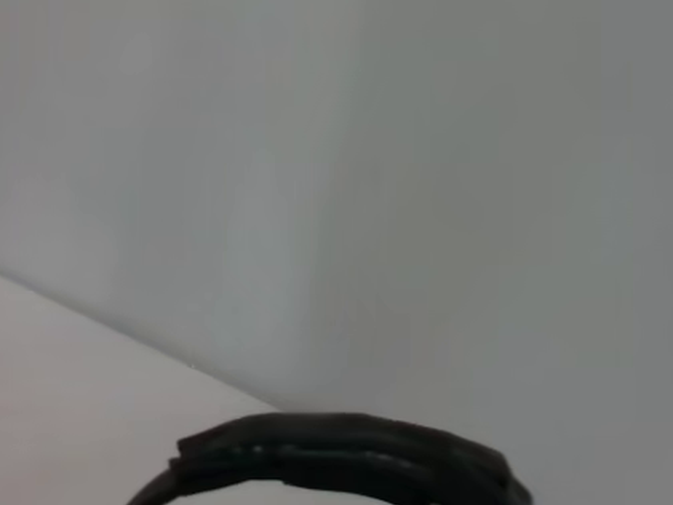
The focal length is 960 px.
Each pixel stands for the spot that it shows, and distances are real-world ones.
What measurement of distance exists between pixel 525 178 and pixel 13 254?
0.484 meters

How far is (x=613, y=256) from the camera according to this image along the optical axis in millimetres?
462

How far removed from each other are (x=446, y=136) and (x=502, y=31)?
6.4 cm

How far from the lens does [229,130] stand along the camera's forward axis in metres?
0.633

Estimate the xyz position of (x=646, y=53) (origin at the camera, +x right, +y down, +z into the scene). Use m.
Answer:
(0.144, -0.092, 0.440)

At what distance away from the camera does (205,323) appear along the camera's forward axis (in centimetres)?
66.8

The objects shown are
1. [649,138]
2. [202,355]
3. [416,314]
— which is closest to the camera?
[649,138]

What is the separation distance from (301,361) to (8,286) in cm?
30.6

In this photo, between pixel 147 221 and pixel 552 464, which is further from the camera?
pixel 147 221

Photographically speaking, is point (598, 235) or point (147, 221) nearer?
point (598, 235)

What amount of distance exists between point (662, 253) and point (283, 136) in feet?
0.832

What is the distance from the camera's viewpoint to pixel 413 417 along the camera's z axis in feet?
1.815

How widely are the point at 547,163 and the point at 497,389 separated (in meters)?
0.124

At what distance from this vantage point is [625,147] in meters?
0.452

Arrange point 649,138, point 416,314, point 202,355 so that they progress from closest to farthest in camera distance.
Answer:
point 649,138 → point 416,314 → point 202,355

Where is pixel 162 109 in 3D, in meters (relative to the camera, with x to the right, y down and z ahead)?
(-0.119, -0.098, 0.674)

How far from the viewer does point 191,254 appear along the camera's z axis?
0.671 m

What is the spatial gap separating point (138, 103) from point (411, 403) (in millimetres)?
297

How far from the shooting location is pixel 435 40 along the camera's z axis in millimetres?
519

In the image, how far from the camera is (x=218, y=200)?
64.7cm

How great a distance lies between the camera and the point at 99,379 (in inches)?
24.64

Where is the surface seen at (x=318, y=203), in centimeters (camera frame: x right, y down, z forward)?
(-1.1, -3.0, 58.9)
